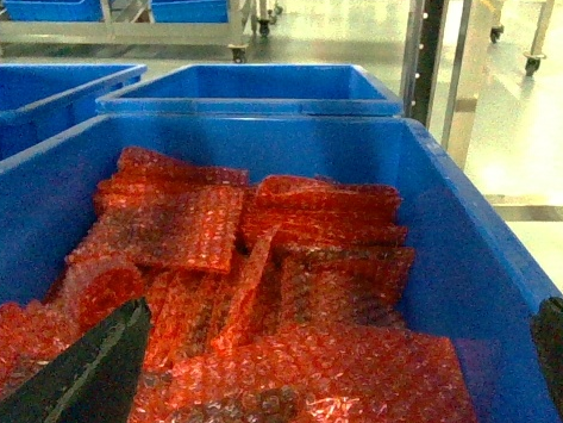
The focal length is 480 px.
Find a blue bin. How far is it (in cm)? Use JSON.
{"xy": [291, 81], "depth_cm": 95.2}
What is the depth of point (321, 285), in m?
0.38
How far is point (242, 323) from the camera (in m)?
0.30
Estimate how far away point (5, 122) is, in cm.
52.2
